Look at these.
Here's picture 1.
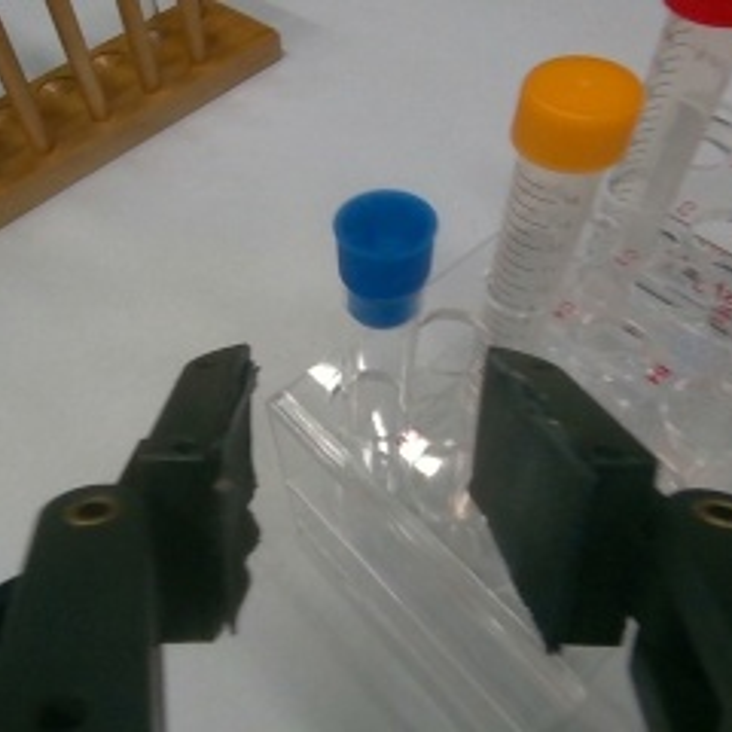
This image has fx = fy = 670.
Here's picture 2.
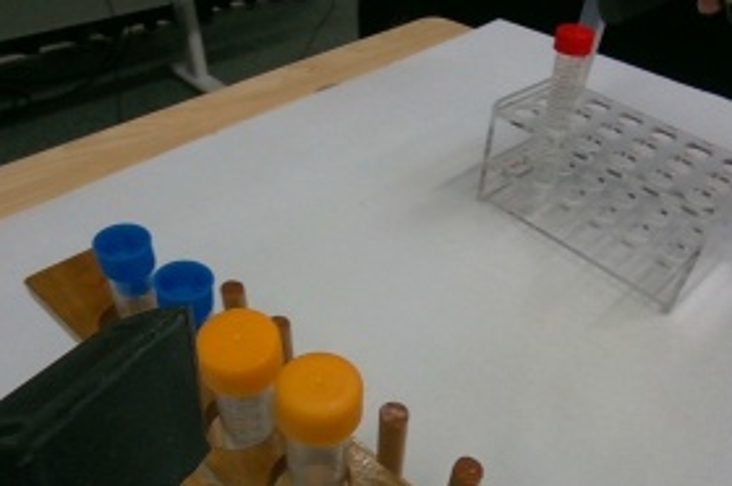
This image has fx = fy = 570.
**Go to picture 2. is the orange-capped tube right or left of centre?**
left

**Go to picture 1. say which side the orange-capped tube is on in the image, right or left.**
right

